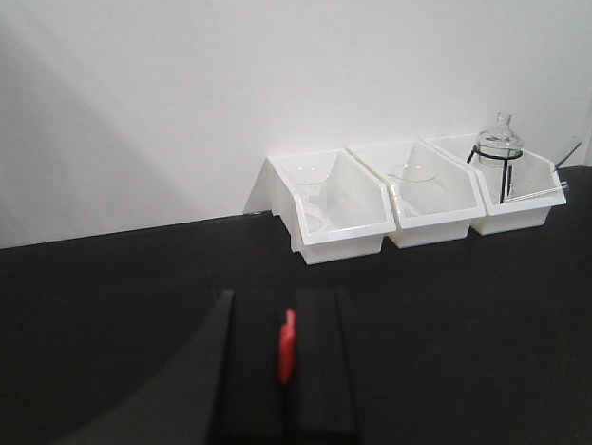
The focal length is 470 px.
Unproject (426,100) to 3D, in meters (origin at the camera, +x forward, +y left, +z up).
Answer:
(0.903, -0.251, 0.236)

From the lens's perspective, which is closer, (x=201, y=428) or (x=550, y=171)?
(x=201, y=428)

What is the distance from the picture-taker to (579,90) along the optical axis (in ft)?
3.288

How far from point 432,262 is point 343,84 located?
13.78 inches

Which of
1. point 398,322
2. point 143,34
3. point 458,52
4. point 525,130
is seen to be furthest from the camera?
point 525,130

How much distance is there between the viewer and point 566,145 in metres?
1.066

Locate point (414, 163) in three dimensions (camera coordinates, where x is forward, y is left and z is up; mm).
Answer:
(922, -233, 117)

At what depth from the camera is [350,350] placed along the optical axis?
0.092 m

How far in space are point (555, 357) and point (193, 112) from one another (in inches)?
24.67

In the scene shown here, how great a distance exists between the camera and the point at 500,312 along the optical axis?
0.644 meters

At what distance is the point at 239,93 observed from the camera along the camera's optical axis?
2.592 feet

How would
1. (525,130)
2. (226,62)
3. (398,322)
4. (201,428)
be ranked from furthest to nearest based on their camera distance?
(525,130) > (226,62) > (398,322) > (201,428)

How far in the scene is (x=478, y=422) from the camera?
494 millimetres

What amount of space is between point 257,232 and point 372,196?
214 mm

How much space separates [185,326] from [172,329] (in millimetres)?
17

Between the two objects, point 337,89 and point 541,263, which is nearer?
point 541,263

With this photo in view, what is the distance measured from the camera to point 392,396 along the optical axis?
0.271 ft

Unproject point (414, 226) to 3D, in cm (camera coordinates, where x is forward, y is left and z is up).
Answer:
(74.0, -18.6, -0.6)

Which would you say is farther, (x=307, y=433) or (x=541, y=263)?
(x=541, y=263)

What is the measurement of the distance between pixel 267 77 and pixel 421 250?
388mm

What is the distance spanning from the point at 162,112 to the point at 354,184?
1.141 feet

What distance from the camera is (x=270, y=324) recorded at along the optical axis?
0.102m

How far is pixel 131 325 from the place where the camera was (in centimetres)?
62.4
